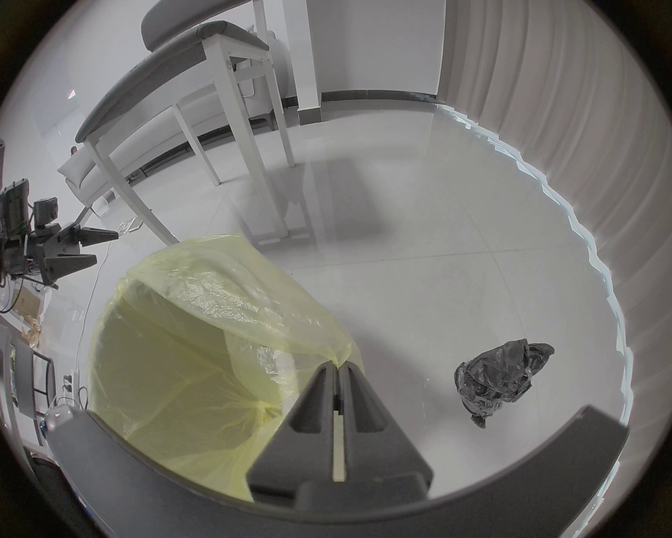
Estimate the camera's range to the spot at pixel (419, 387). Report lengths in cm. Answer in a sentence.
I'd say 25.5 cm.
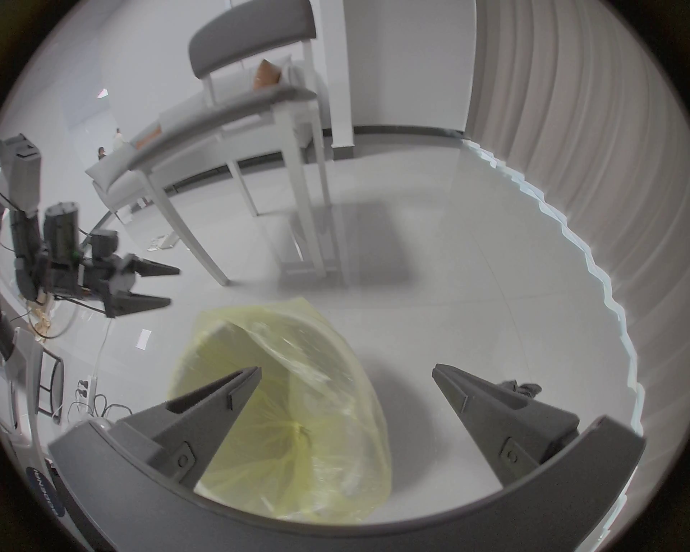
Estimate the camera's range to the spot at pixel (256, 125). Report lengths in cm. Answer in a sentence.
I'd say 21.7 cm.
